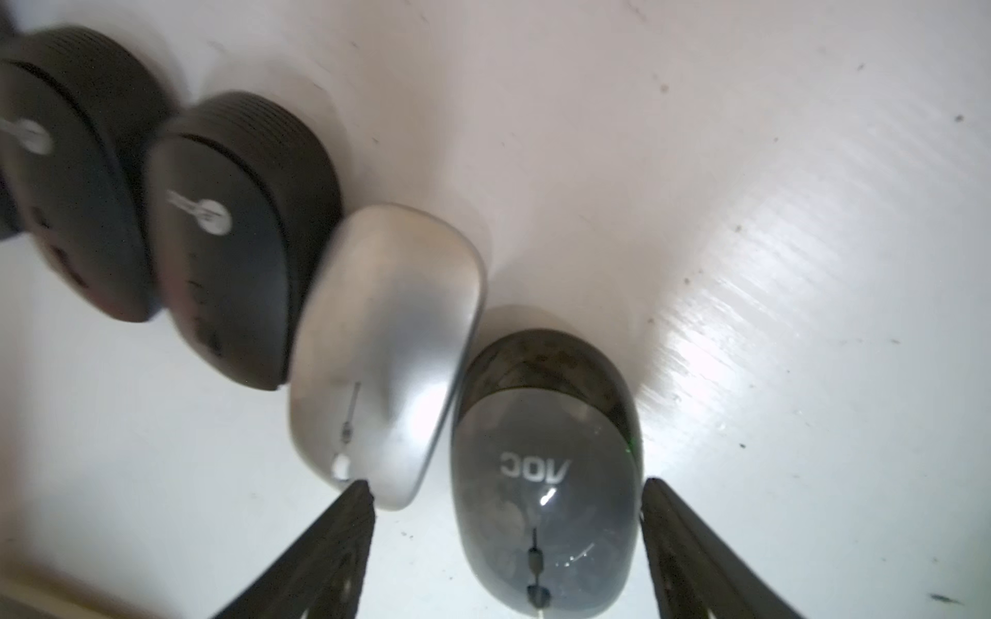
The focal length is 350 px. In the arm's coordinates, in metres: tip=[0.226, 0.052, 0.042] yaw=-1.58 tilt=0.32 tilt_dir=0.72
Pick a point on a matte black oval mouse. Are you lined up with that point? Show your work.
Matte black oval mouse: pixel (242, 181)
Spot straight below the gripper: (505, 491)
Offset right in the image ≈ -0.078 m
Offset up in the image ≈ 0.080 m
Image right, in the arm's axes = (cos(yaw), sin(yaw)) = (cos(-1.58), sin(-1.58)) = (-0.009, -1.000)
Image up, in the arm's axes = (-sin(yaw), cos(yaw)) = (1.000, -0.009)
Move = offset right × image right + offset up × image up = -0.078 × (-0.009, -1.000) + 0.080 × (1.000, -0.009) = (0.081, 0.077) m
Goal = tip + move = (0.226, 0.052) + (0.081, 0.077) = (0.307, 0.129) m
Distance to move = √(0.081² + 0.077²) = 0.112 m
Lined up (within 0.02 m)? 0.112 ≥ 0.02, so no
